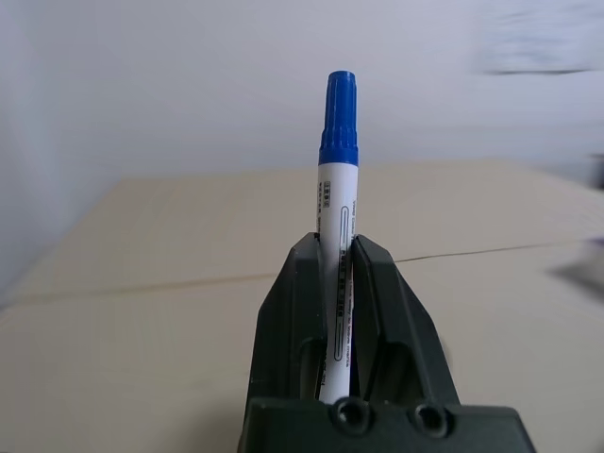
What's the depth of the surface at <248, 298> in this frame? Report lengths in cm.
49.9
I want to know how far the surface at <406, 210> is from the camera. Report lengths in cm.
80.9
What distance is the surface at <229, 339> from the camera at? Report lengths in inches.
16.5
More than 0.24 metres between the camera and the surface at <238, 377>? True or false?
True
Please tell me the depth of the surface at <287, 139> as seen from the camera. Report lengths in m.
1.090
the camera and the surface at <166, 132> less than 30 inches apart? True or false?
False
